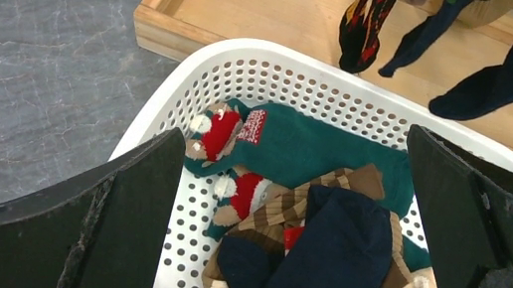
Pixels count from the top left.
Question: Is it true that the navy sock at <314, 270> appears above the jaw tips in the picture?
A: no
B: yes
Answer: A

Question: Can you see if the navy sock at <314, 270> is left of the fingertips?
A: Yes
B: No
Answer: B

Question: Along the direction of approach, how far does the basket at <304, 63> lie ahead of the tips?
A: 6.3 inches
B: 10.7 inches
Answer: A

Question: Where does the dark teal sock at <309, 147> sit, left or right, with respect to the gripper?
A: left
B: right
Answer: B

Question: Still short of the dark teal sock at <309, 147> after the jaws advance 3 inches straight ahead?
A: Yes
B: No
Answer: A

